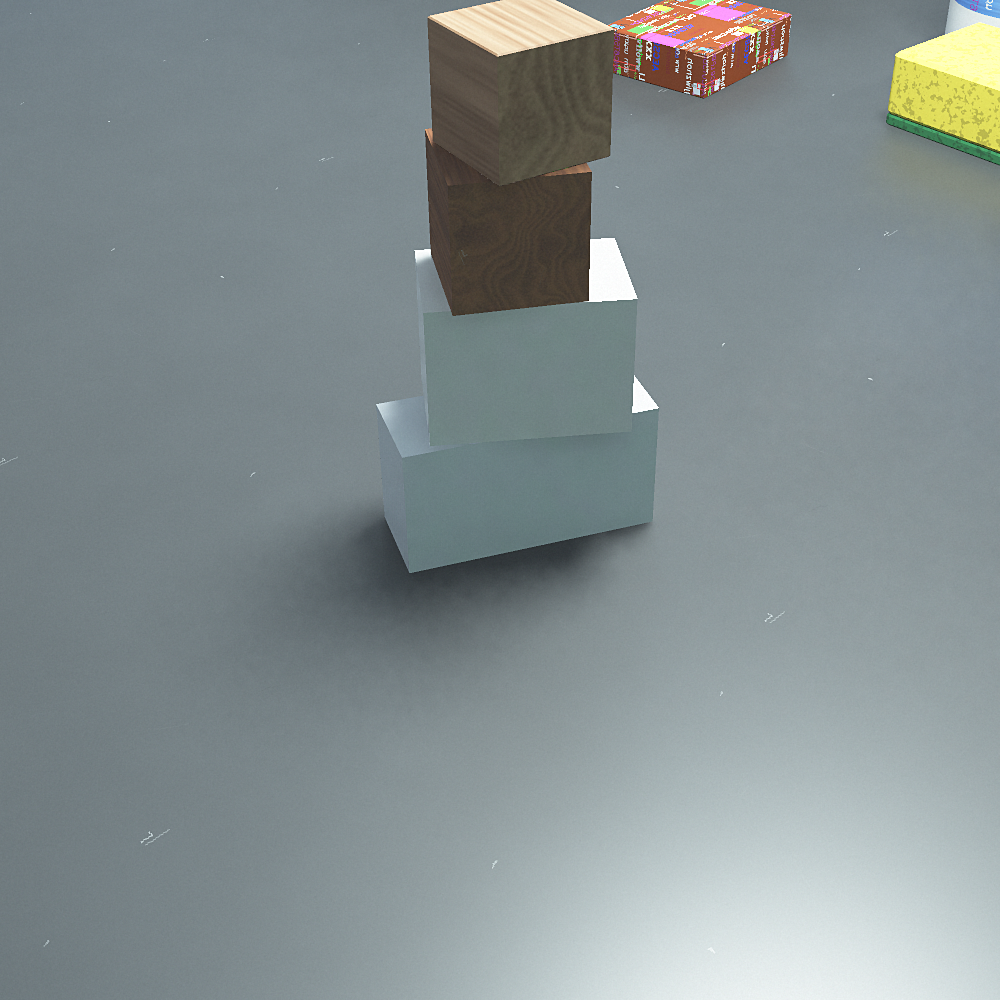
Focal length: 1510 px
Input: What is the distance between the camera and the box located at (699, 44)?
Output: 859 mm.
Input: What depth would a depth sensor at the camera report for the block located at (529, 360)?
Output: 480 mm.
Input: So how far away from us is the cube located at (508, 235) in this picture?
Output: 451 mm.
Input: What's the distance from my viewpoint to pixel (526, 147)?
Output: 435 mm.
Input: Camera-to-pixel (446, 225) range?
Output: 452 mm.
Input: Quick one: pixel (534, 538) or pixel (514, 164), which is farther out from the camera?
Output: Pixel (534, 538).
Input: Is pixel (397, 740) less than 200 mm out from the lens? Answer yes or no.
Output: No.
